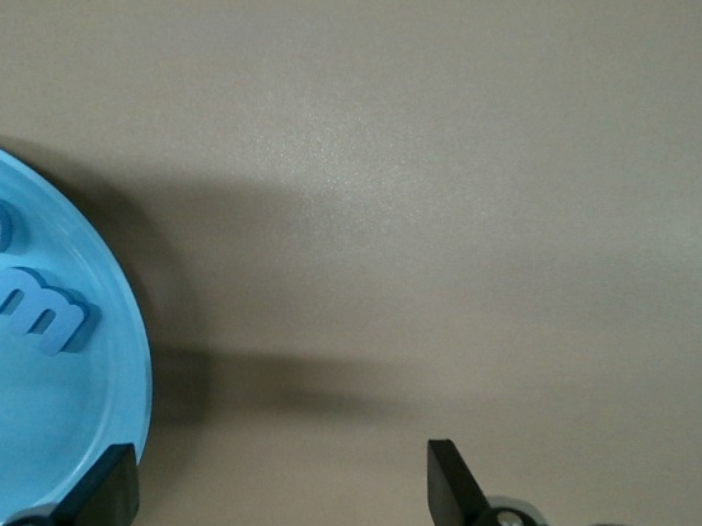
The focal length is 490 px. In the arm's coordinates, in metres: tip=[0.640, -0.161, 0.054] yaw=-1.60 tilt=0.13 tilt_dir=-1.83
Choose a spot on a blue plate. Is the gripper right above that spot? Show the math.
Blue plate: pixel (34, 472)
Going straight down, the gripper lands at: (274, 383)
Error right in the picture ~ -0.102 m
Error up in the picture ~ -0.031 m
Picture right, in the arm's axes = (cos(yaw), sin(yaw)) = (cos(-1.60), sin(-1.60)) = (-0.029, -1.000)
Picture up, in the arm's axes = (-sin(yaw), cos(yaw)) = (1.000, -0.029)
Move = error right * picture right + error up * picture up = -0.102 * (-0.029, -1.000) + (-0.031) * (1.000, -0.029) = (-0.028, 0.103) m
New position = tip + move = (0.640, -0.161) + (-0.028, 0.103) = (0.612, -0.058) m
Length of the move = sqrt((-0.028)**2 + 0.103**2) = 0.107 m
Lined up (within 0.02 m)? 0.107 >= 0.02, so no
